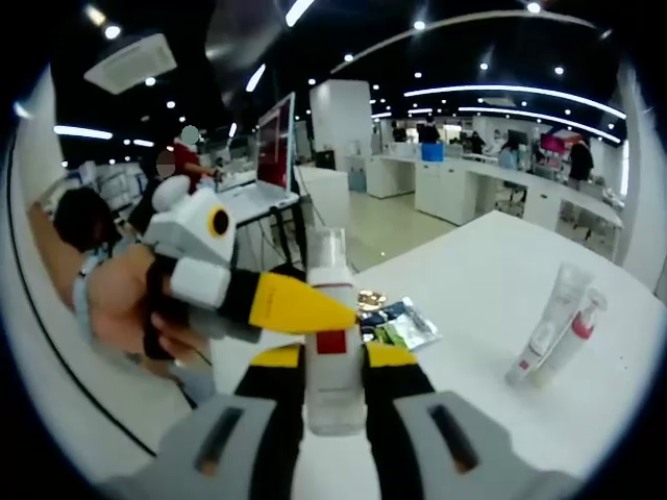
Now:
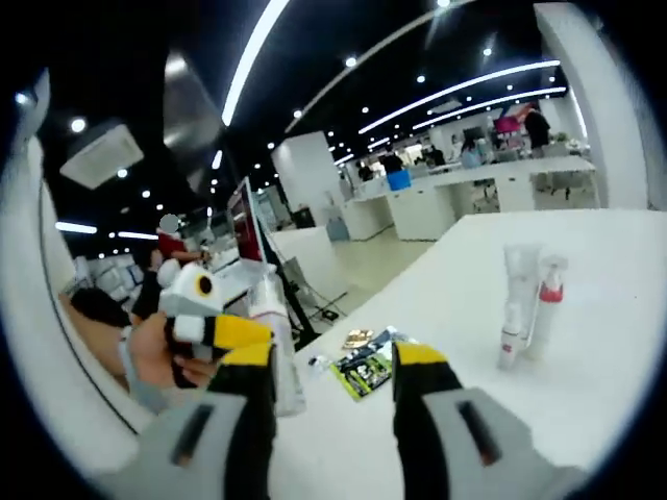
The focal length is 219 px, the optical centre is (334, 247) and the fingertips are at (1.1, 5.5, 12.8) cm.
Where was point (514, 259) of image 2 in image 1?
[565, 278]
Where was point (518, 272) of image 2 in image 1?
[565, 293]
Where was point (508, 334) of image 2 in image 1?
[532, 352]
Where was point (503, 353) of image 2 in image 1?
[517, 369]
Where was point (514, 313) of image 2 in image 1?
[547, 332]
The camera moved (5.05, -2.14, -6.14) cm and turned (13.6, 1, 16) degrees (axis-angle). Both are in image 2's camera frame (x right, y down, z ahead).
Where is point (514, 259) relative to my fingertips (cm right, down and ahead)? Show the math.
Match in image 1: (565, 278)
Lens distortion: too large to triangulate
Estimated depth: about 20.5 cm
Right of the camera: about 22.5 cm
Down from the camera: about 1.6 cm
Offset = (right, down, depth) - fingertips = (22.5, 1.6, 20.5) - (1.1, 5.5, 12.8) = (21.4, -3.9, 7.7) cm
Between the fingers? no
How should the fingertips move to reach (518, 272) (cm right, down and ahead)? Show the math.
Match in image 1: (565, 293)
Lens distortion: too large to triangulate
Estimated depth: about 20.1 cm
Right of the camera: about 23.1 cm
Down from the camera: about 3.1 cm
Offset = (right, down, depth) - fingertips = (23.1, 3.1, 20.1) - (1.1, 5.5, 12.8) = (22.0, -2.4, 7.3) cm
Between the fingers? no
